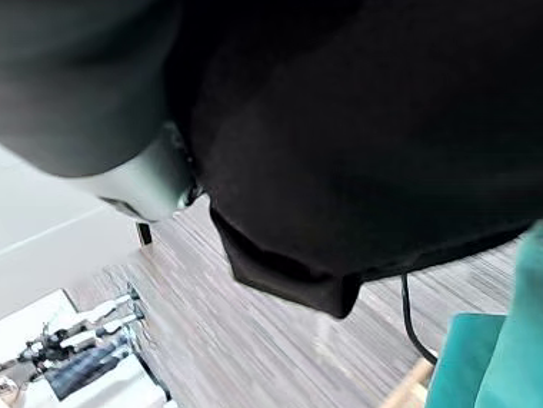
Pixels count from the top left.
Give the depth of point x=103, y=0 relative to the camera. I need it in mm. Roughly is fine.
54 millimeters
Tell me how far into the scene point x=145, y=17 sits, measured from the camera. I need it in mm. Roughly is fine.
60 millimeters
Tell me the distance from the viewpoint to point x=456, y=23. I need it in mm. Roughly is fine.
76 millimeters
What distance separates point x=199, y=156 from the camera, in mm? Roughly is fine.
95 millimeters
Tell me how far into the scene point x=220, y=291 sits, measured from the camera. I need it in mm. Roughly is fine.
1722 millimeters
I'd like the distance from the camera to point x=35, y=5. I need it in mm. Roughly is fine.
51 millimeters
